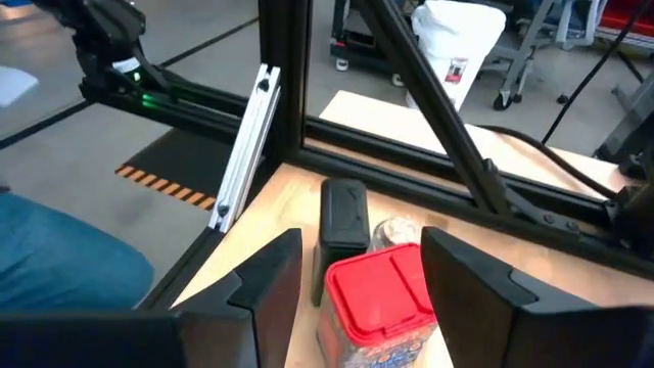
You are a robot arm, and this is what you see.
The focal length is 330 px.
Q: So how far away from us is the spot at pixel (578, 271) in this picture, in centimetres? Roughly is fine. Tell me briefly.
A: 30 cm from the camera.
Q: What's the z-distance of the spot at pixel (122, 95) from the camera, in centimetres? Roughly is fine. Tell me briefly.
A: 40 cm or so.
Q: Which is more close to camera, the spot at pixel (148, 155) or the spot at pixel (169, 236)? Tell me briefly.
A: Going with the spot at pixel (169, 236).
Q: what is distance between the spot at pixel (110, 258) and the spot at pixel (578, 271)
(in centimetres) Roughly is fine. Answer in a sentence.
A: The distance is about 65 cm.
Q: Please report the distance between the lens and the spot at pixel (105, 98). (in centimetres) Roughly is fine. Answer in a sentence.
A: The camera is 41 cm from the spot at pixel (105, 98).
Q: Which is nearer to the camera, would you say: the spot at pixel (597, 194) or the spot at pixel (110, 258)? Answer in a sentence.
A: That's the spot at pixel (597, 194).
